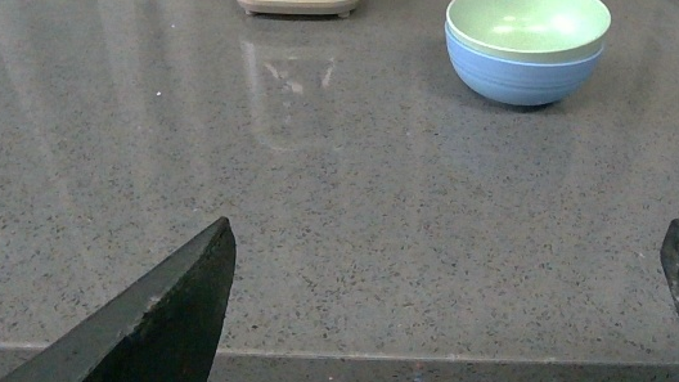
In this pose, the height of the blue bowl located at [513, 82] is 5 centimetres.
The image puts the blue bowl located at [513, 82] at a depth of 40 centimetres.
